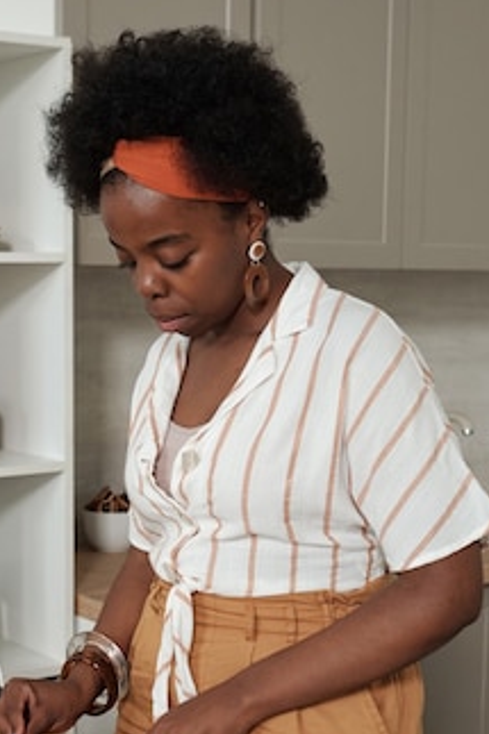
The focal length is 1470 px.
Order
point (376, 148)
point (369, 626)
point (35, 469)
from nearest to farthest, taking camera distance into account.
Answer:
point (369, 626), point (35, 469), point (376, 148)

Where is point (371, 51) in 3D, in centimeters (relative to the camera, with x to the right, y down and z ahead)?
(25, -61, 293)

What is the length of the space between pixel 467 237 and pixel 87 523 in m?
1.00

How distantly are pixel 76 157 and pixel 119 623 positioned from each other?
0.60 metres

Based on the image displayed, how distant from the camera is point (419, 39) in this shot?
3.00 metres

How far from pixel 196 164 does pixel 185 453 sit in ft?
1.10

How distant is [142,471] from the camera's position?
5.87ft

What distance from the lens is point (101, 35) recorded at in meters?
2.52

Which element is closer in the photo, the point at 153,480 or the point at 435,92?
the point at 153,480

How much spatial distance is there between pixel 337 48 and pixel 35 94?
67cm

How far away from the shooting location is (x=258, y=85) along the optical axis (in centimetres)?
168

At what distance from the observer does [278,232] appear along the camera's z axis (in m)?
2.80

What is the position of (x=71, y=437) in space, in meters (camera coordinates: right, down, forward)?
(-0.29, 0.12, 2.47)

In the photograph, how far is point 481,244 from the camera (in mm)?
3164

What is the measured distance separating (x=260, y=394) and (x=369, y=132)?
1.38 m

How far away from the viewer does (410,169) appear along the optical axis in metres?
3.01

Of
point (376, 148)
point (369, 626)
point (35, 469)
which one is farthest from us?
point (376, 148)

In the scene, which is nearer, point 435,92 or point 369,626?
point 369,626

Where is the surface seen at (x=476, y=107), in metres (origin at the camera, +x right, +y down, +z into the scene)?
(0.48, -0.53, 3.12)

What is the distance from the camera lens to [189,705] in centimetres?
163

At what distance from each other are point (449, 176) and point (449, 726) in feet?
3.66

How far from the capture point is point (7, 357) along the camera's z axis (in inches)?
103
